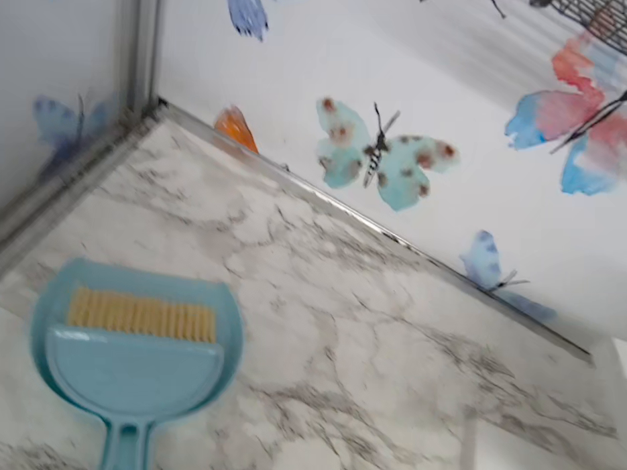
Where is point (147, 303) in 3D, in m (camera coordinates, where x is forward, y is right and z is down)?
(0.337, -0.129, 0.050)

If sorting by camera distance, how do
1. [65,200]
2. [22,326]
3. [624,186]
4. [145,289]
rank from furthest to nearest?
[624,186]
[65,200]
[145,289]
[22,326]

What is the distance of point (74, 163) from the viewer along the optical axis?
42.7 centimetres

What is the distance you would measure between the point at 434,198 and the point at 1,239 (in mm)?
401

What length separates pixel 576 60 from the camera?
38.5 cm

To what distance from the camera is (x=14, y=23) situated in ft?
1.133

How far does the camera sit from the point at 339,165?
49.4 centimetres

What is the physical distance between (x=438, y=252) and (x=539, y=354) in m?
0.145

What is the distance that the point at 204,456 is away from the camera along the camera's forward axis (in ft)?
0.964

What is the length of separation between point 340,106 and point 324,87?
0.90 inches

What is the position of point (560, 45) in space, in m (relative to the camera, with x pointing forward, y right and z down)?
(0.383, 0.190, -0.134)

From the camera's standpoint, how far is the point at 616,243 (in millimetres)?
456

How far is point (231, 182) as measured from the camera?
47.4cm

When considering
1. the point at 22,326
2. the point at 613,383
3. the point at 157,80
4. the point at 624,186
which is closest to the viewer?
the point at 613,383

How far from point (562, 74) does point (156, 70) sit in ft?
1.256

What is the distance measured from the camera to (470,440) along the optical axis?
1.223 ft

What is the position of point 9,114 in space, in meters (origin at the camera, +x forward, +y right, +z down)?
(0.372, -0.251, -0.091)

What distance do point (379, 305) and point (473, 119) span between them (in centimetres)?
17.9

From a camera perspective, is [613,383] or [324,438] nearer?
[613,383]

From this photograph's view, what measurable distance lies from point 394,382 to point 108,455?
24.2cm

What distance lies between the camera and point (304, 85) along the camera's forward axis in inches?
17.98

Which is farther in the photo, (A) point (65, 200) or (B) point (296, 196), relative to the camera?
(B) point (296, 196)

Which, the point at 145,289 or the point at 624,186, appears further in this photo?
the point at 624,186
